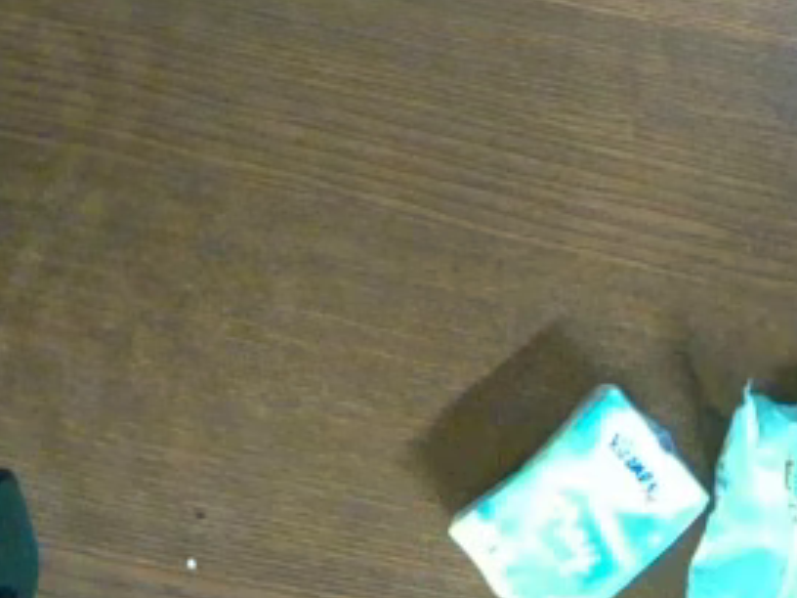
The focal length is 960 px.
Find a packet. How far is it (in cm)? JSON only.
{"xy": [575, 526], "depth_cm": 31.6}
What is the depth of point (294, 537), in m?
0.340
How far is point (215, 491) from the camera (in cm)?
34.4
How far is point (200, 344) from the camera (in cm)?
35.9
